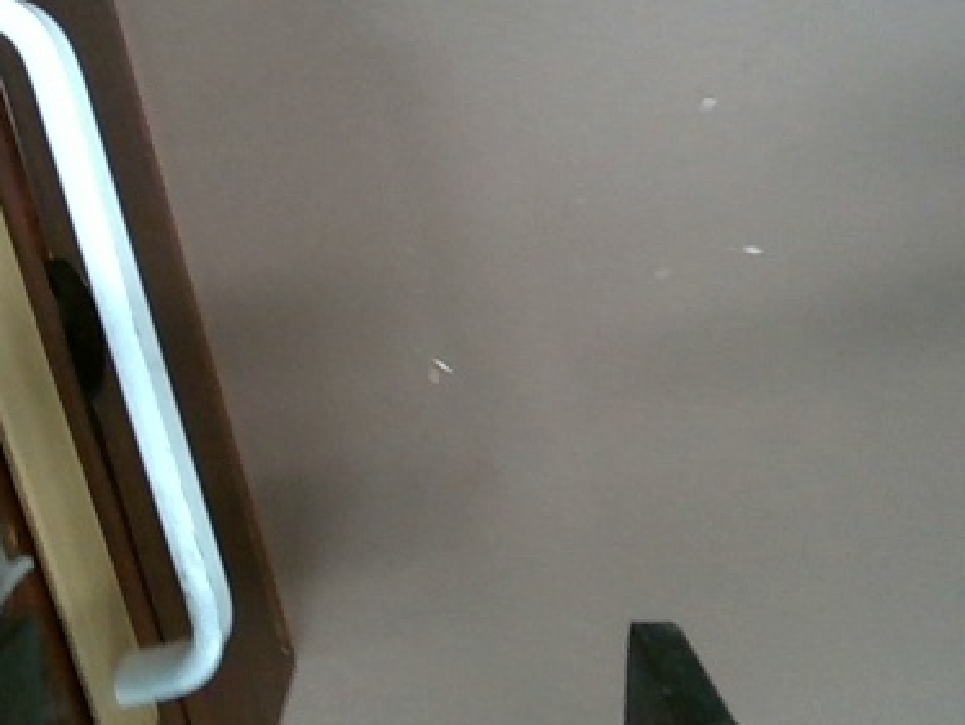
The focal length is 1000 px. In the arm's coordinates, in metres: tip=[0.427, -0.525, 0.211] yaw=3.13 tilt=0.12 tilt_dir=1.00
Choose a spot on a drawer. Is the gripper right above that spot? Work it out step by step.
Drawer: at (24, 339)
Going straight down, the gripper lands at: (405, 350)
Gap right in the image ≈ -0.080 m
Gap up in the image ≈ 0.040 m
Image right, in the arm's axes = (cos(yaw), sin(yaw)) = (cos(3.13), sin(3.13)) = (-1.000, 0.012)
Image up, in the arm's axes = (-sin(yaw), cos(yaw)) = (-0.012, -1.000)
Move = gap right × image right + gap up × image up = -0.080 × (-1.000, 0.012) + 0.040 × (-0.012, -1.000) = (0.080, -0.041) m
New position = tip + move = (0.427, -0.525) + (0.080, -0.041) = (0.507, -0.566) m
Distance to move = √(0.080² + (-0.041)²) = 0.090 m
Lined up (within 0.02 m)? 0.090 ≥ 0.02, so no
